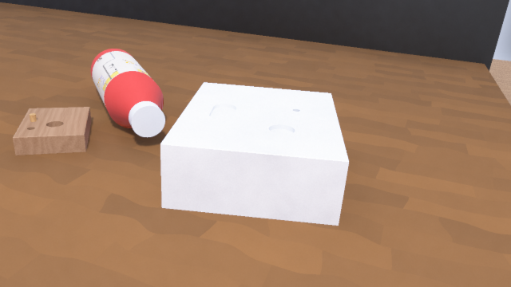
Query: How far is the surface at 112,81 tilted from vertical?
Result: About 46 deg
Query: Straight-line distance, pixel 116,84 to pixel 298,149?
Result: About 20.8 cm
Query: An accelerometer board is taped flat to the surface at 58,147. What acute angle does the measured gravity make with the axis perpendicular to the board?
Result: About 90 deg
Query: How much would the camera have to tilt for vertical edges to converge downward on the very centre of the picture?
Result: About 66 deg
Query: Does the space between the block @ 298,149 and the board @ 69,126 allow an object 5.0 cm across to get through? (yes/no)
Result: Yes
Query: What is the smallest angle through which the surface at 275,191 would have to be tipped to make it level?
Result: About 90 deg
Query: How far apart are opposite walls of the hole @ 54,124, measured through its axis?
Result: About 1.5 cm
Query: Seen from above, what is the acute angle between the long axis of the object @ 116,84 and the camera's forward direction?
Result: About 27 deg
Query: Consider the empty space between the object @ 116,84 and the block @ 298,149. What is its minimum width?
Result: About 2.5 cm
